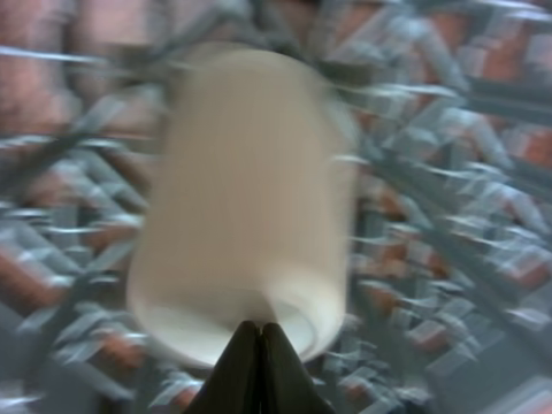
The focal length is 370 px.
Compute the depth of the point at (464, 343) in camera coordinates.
9.8 inches or so.
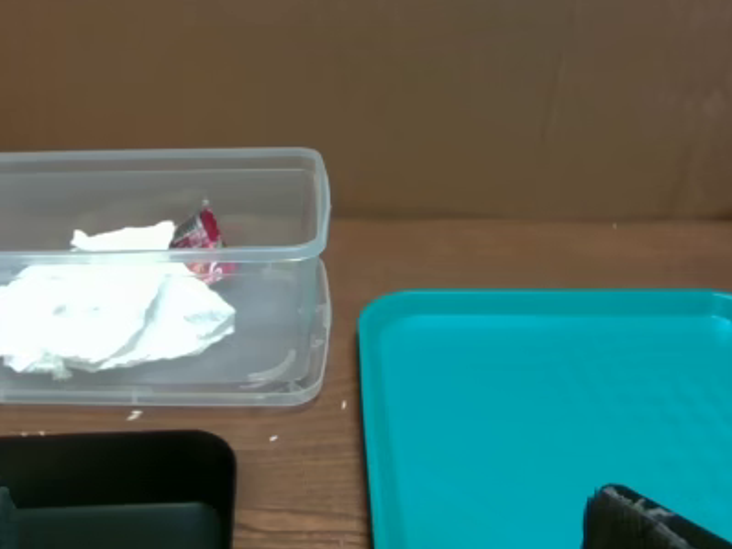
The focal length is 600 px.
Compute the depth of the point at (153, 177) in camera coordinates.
18.6 inches or so.
